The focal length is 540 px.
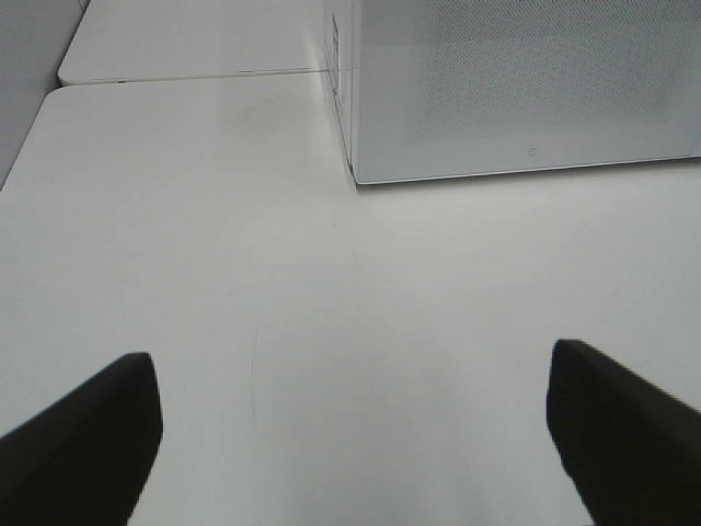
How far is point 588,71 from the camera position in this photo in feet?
1.535

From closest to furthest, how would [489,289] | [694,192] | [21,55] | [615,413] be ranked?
[615,413]
[489,289]
[694,192]
[21,55]

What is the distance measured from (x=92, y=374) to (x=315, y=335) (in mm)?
167

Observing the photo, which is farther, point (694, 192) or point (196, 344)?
point (694, 192)

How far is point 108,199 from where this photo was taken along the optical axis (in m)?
0.533

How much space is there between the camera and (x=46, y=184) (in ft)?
1.795

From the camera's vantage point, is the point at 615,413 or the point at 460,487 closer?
the point at 615,413

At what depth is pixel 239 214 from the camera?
0.520m

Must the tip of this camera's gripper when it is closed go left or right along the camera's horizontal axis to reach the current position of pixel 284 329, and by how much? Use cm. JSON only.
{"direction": "left", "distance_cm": 5.1}

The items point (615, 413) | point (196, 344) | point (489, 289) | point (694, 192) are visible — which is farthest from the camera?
point (694, 192)

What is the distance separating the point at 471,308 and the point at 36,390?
0.335 m

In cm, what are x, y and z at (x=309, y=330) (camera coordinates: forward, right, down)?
(43.0, -3.1, 7.2)

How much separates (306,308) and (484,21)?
0.876ft

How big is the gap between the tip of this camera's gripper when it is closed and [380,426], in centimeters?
27.5

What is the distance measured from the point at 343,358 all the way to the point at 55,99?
1.618ft

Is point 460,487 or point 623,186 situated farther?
point 623,186

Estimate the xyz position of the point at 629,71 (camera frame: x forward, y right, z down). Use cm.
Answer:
(47.3, 24.3, -14.5)

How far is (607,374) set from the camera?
0.100 m

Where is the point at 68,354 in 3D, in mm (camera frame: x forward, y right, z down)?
(415, -213, 88)

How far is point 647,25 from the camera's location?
441 millimetres

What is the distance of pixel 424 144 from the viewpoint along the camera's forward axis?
0.505 meters

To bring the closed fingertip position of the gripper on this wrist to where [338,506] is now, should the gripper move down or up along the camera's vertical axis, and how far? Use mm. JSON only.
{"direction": "down", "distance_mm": 136}

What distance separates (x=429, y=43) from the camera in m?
0.430

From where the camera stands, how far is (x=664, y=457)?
81 millimetres

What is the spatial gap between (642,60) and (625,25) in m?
0.043

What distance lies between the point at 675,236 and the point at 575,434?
18.49 inches

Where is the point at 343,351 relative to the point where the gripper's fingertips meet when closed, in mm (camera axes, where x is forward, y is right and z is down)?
(297, -4, 55)
